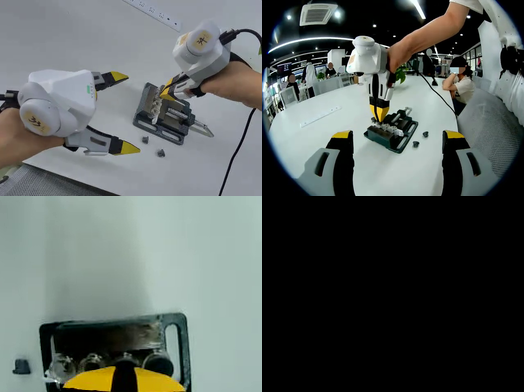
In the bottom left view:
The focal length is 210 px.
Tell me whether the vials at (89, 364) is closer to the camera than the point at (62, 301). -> yes
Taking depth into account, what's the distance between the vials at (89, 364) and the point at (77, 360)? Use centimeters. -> About 1.1 cm.
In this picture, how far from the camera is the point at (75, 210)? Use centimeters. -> The point at (75, 210) sits about 20.4 cm away.
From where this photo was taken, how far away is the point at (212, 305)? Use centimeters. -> 19.5 cm.
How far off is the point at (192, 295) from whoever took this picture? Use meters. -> 0.196 m or so.
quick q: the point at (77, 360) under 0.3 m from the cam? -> yes
